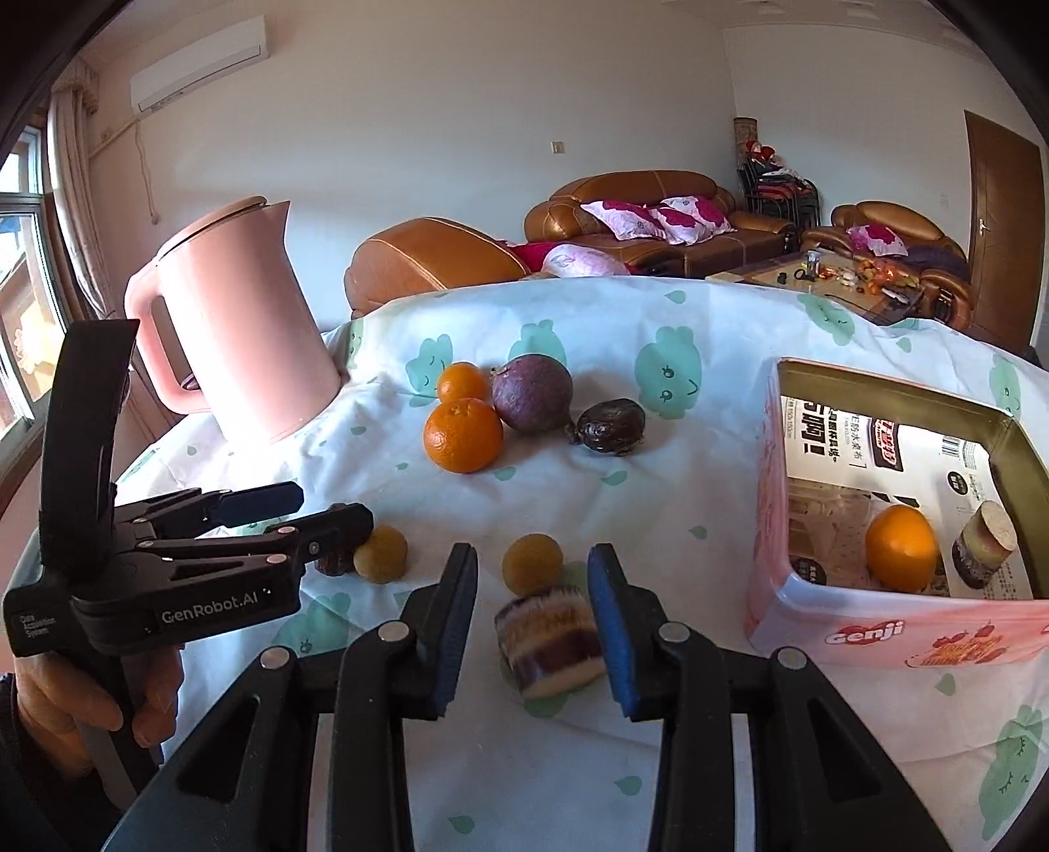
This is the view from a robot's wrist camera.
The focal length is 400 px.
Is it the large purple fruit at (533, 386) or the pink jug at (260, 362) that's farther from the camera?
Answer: The pink jug is the farther one.
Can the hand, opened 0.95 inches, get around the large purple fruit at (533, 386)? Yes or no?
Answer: no
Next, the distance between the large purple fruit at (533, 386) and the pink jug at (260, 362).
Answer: My estimate is 0.243 meters.
